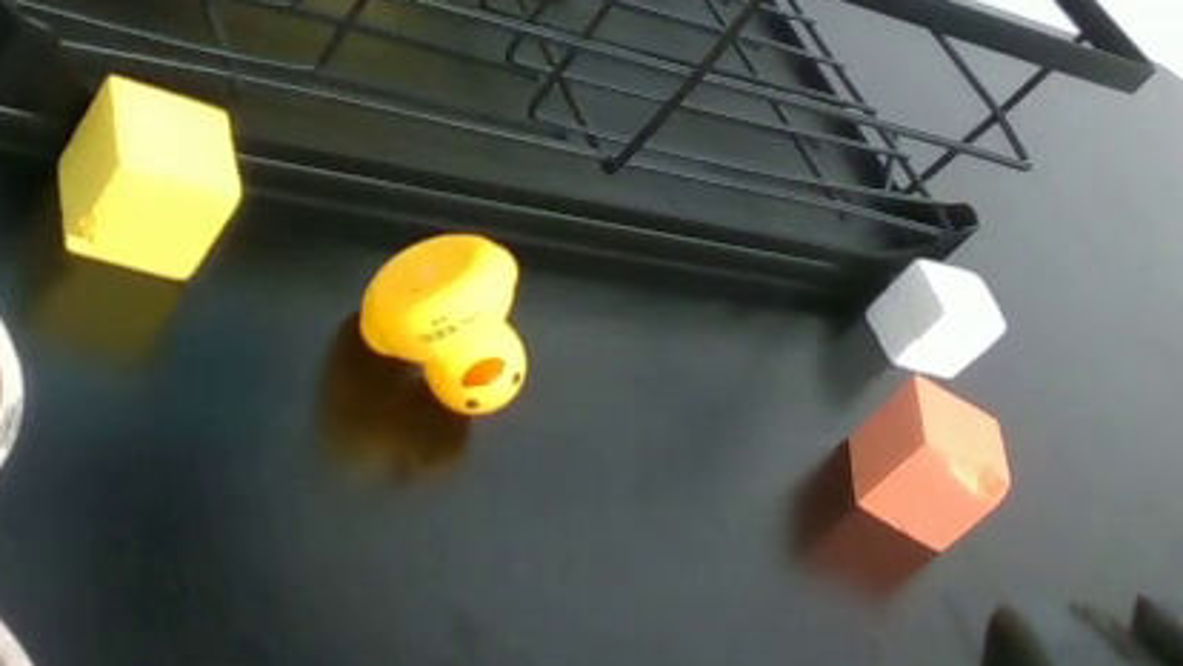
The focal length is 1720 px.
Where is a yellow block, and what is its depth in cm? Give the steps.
Position in the image: (150, 187)
Opposite edges: (123, 265), (176, 95)
Span in pixels = sqrt((176 - 123)^2 + (265 - 95)^2) = 178 px
True span: about 4.8 cm
Distance from the camera = focal length * true span / span in pixels = 1720 * 4.8 / 178 = 46.4 cm
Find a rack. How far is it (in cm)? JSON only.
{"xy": [627, 92], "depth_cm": 65.7}
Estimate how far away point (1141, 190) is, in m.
0.971
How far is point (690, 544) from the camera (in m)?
0.519
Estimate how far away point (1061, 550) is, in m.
0.637
